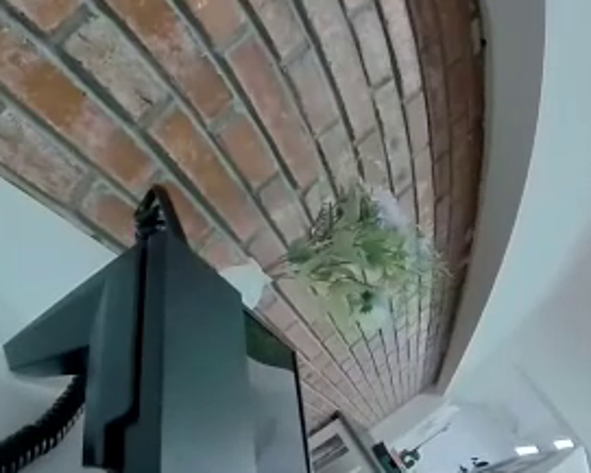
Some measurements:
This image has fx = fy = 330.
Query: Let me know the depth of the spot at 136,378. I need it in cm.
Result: About 8 cm.
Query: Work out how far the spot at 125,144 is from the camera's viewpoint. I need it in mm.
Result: About 336 mm.
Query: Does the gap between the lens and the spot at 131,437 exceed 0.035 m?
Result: Yes.
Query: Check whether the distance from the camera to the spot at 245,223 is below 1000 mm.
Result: Yes.
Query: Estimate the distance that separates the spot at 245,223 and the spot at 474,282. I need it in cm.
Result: About 97 cm.
